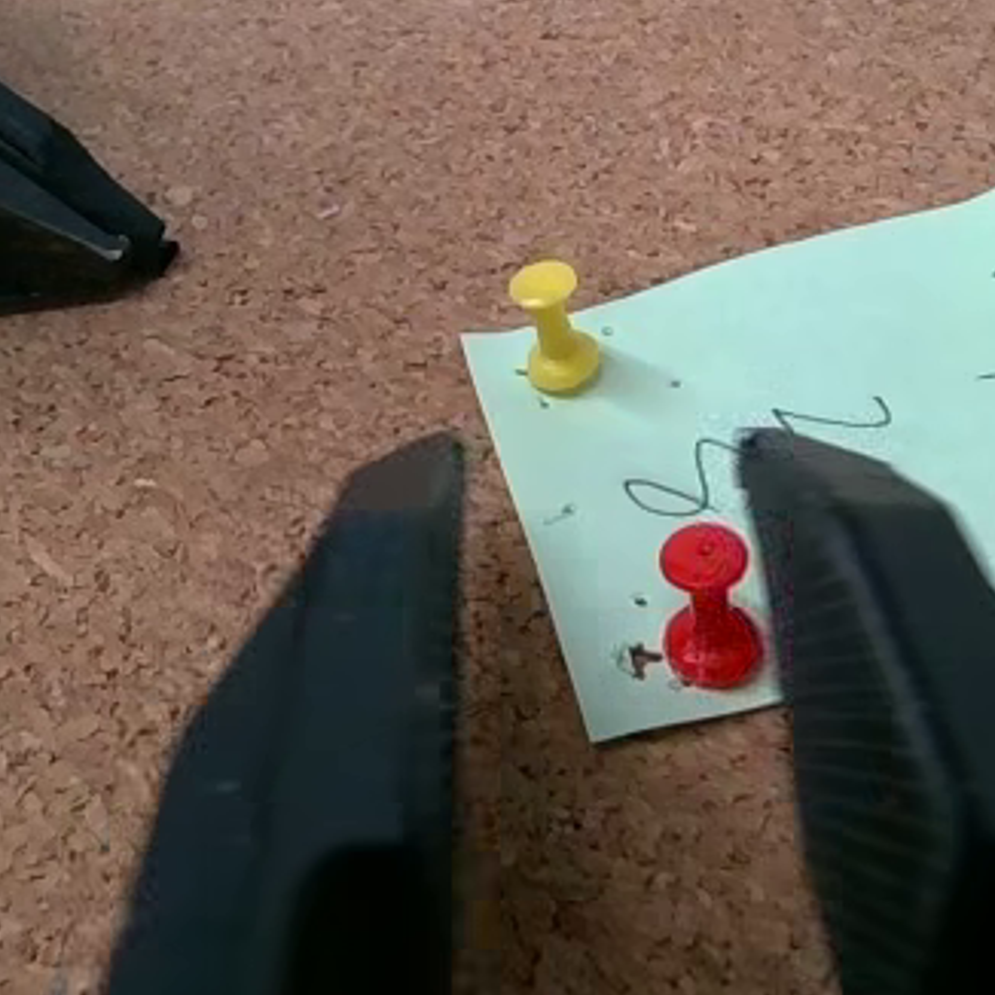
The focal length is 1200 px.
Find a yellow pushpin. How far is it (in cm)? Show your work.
Position in the image: (560, 322)
Opposite edges: (540, 260), (570, 394)
Span in pixels = √((570 − 540)² + (394 − 260)²) = 137 px
Physical span ≈ 1.4 cm
Distance = focal length × physical span / span in pixels = 1200 × 1.4 / 137 = 12.3 cm
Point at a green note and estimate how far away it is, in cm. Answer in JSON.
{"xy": [959, 431], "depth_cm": 11.2}
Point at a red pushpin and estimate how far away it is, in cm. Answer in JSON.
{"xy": [712, 602], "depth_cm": 9.3}
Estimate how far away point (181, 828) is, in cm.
6.0
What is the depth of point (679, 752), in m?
0.09
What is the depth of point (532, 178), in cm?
14.8
